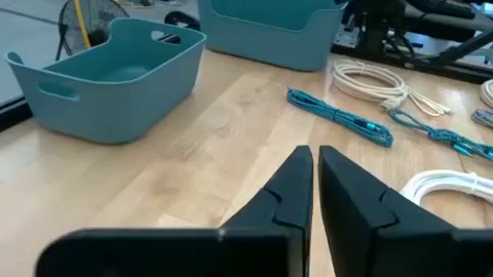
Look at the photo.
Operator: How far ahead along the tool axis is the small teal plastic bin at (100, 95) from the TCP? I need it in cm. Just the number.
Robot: 19.3
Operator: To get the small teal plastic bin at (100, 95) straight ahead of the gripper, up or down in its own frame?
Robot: down
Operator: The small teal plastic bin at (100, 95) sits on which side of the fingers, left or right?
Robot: left
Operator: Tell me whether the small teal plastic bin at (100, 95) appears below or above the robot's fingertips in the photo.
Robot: above
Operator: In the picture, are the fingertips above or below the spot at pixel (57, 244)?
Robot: above
